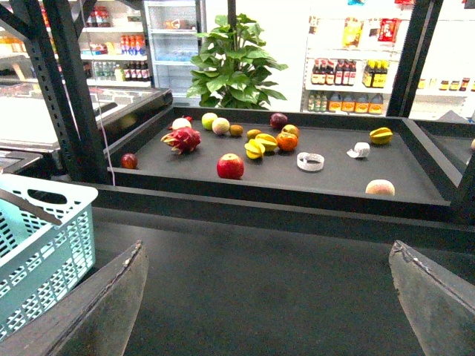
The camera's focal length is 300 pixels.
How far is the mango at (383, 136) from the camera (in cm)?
123.9
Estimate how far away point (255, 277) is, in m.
0.658
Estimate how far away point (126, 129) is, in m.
1.249
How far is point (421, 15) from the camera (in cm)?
148.0
